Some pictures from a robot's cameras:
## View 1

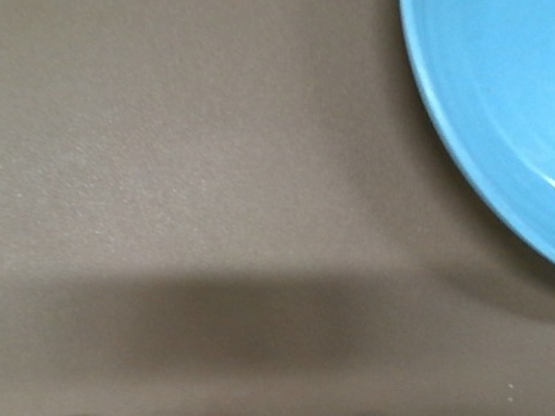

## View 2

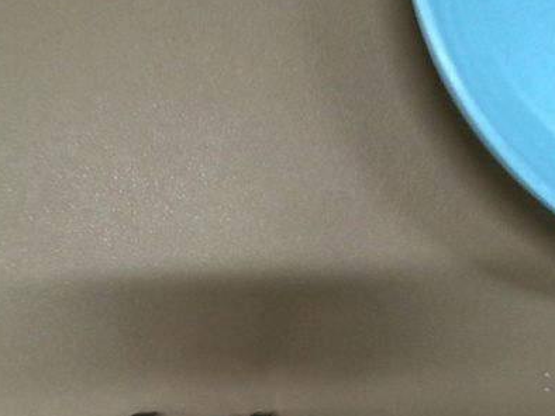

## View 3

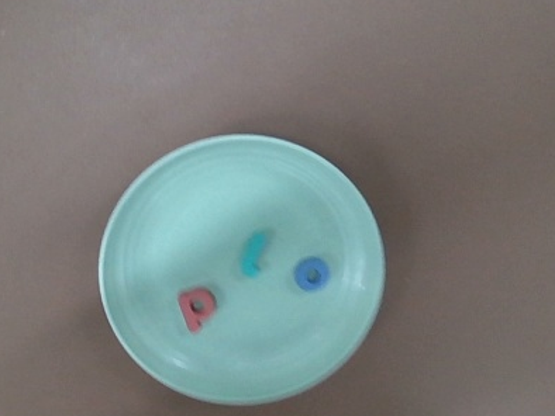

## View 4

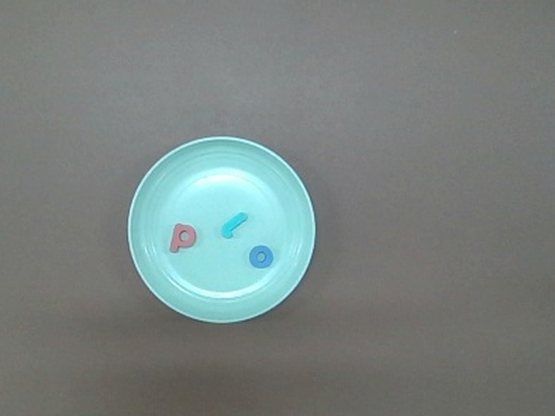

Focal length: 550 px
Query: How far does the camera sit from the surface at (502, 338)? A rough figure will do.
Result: 63 cm.
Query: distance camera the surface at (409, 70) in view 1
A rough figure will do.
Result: 18 cm.
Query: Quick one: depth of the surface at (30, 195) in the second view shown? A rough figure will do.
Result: 15 cm.
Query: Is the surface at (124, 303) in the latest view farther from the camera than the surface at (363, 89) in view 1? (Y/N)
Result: Y.
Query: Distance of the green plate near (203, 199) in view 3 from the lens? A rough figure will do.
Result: 38 cm.
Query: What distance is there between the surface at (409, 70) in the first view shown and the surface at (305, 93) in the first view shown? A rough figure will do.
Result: 4 cm.
